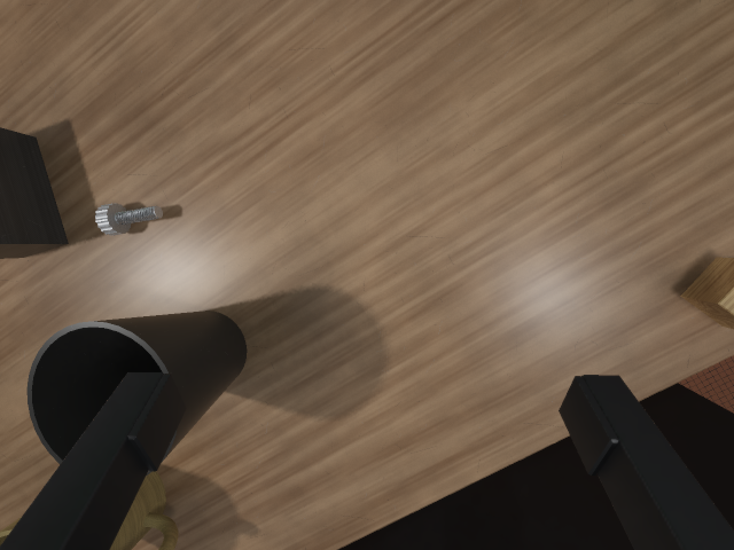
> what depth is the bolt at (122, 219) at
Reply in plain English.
The bolt at (122, 219) sits about 11.2 inches away.
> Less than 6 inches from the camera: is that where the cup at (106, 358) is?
no
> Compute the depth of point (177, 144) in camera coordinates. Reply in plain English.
Point (177, 144) sits about 11.5 inches away.
